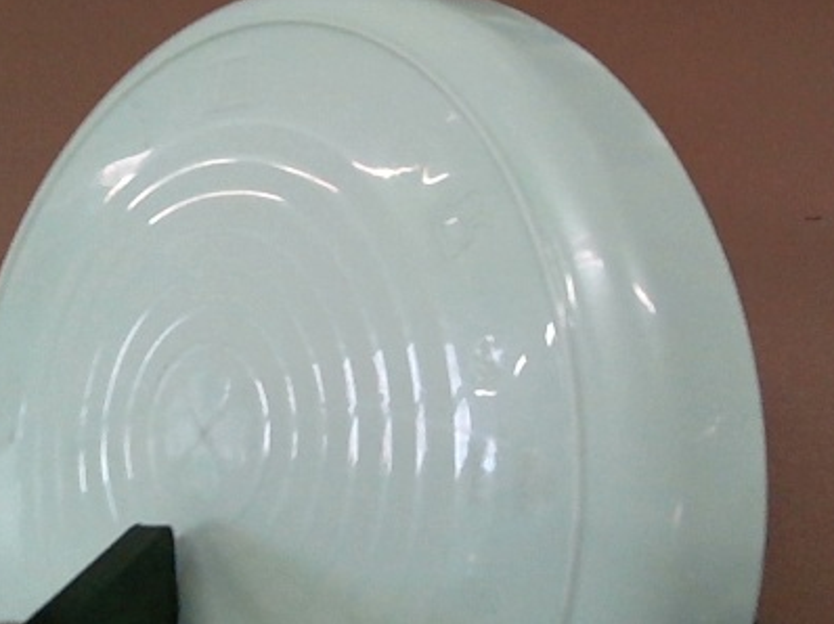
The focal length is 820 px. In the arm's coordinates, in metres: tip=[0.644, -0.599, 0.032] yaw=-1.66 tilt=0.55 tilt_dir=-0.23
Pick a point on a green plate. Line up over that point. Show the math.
Green plate: at (380, 350)
Where the gripper would land: (418, 542)
Gap right in the image ≈ -0.007 m
Gap up in the image ≈ 0.022 m
Image right, in the arm's axes = (cos(yaw), sin(yaw)) = (cos(-1.66), sin(-1.66)) = (-0.089, -0.996)
Image up, in the arm's axes = (-sin(yaw), cos(yaw)) = (0.996, -0.089)
Move = gap right * image right + gap up * image up = -0.007 * (-0.089, -0.996) + 0.022 * (0.996, -0.089) = (0.023, 0.005) m
Goal = tip + move = (0.644, -0.599) + (0.023, 0.005) = (0.667, -0.594) m
Distance to move = sqrt(0.023^2 + 0.005^2) = 0.024 m
Already lined up (within 0.02 m)? 0.024 >= 0.02, so no
